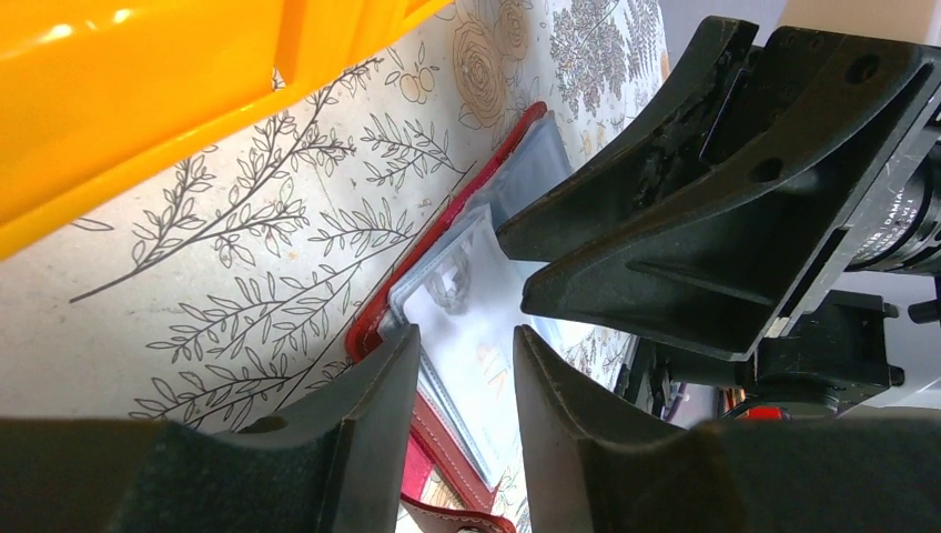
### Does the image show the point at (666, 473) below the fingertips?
Yes

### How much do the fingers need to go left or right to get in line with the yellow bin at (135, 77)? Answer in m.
Left: 0.040 m

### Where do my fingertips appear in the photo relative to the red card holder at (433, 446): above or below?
Above

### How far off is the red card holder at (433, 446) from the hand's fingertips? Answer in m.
0.045 m

